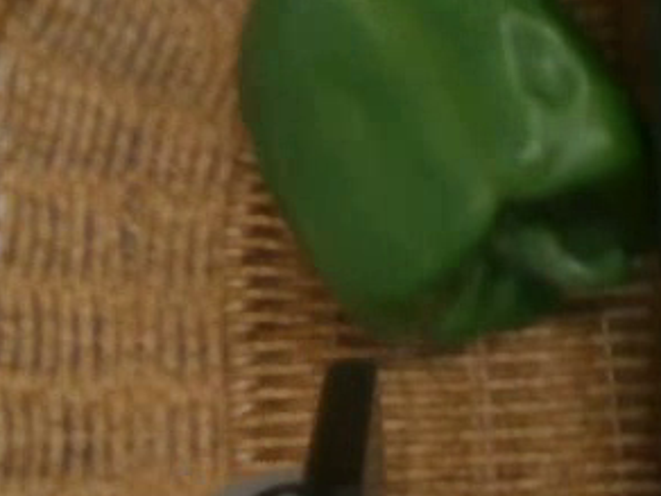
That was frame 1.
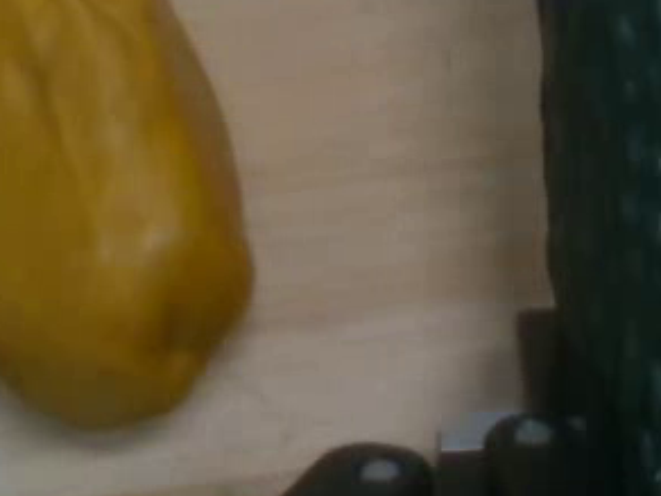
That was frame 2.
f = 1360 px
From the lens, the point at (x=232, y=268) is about 20.6 cm away.
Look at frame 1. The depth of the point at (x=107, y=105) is 29.1 cm.
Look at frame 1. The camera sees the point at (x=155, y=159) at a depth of 29.4 cm.
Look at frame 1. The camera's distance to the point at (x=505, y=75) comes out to 22.7 cm.
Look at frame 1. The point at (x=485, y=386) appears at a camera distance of 27.1 cm.
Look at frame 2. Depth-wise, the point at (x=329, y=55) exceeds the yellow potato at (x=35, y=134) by 3.2 cm.
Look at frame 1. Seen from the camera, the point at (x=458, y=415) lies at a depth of 27.3 cm.
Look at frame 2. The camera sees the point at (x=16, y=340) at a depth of 20.0 cm.
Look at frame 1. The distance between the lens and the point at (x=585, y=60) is 22.6 cm.
